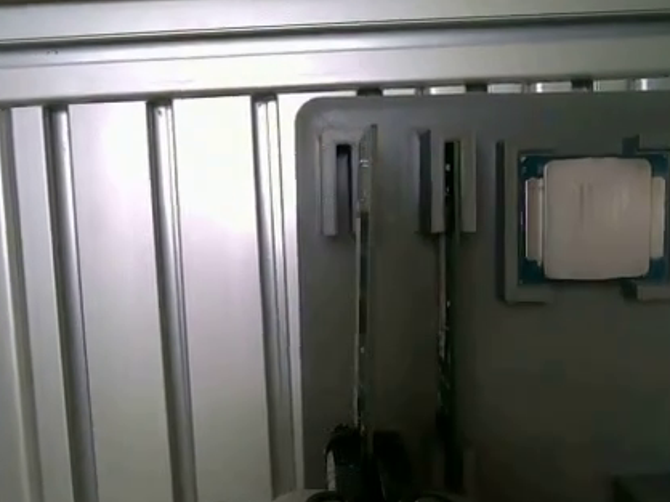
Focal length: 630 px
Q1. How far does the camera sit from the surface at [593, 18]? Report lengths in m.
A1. 0.239 metres

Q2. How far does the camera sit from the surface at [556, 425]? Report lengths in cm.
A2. 23.8 centimetres

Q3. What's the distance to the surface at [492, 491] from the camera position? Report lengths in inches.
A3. 9.4 inches

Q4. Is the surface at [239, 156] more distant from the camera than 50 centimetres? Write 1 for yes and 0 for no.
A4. 0

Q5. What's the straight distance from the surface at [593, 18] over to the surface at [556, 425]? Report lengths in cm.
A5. 15.3 centimetres

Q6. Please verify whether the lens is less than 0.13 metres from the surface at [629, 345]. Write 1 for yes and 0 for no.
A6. 0

